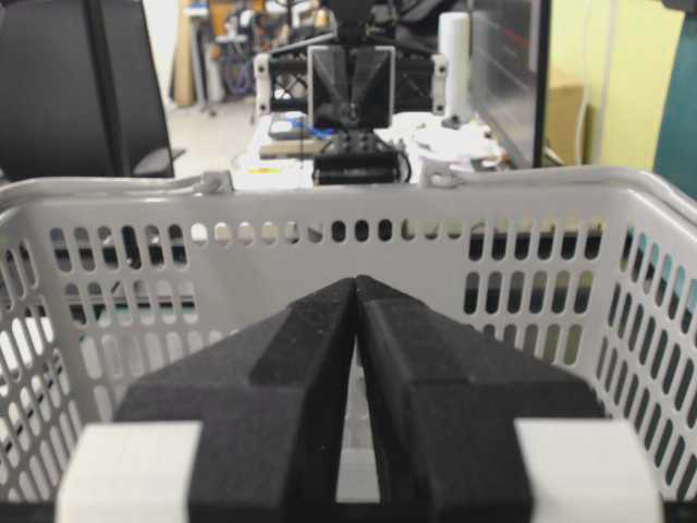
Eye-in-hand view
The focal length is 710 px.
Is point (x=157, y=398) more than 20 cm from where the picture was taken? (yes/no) No
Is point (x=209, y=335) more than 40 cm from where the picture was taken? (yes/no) Yes
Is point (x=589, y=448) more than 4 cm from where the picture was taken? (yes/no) Yes
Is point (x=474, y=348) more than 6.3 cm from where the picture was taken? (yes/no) Yes
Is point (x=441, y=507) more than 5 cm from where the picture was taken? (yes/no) Yes
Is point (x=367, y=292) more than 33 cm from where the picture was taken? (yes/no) No
